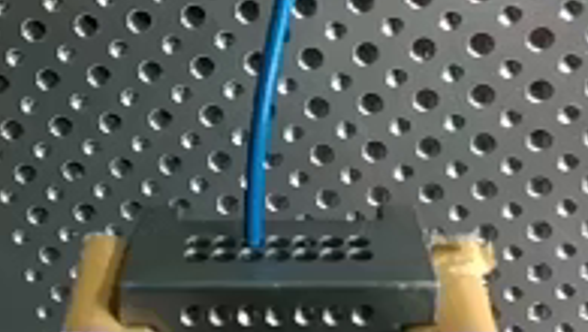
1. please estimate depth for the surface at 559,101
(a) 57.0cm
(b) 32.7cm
b
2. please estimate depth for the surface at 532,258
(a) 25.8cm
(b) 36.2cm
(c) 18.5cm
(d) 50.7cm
b
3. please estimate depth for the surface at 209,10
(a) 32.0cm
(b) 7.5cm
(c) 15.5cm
a
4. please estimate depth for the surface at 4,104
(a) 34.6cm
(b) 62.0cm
a
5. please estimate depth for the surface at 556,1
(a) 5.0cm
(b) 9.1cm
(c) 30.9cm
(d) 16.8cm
c
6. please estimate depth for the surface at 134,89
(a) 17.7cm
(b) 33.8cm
b
